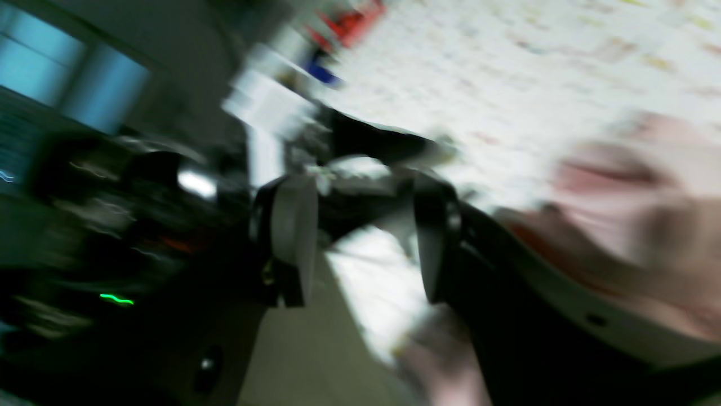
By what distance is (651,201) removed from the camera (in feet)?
0.65

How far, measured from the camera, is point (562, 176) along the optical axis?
238mm

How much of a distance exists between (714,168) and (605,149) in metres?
0.06

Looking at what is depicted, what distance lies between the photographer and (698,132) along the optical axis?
0.655ft

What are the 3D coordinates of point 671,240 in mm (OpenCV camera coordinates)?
(188, 22, 185)

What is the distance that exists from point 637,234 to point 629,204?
22 mm

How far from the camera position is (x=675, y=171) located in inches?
7.84

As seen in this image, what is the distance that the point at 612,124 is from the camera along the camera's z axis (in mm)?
231

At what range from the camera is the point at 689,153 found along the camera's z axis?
19.9 cm

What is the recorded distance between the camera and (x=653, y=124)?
0.711 ft

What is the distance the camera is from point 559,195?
234mm

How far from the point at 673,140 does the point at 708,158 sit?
0.072 feet

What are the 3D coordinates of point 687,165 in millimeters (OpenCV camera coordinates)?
(211, -25, 197)

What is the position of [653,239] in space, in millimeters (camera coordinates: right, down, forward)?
(181, 23, 190)

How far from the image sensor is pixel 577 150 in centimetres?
23.9

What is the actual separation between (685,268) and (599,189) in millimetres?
68
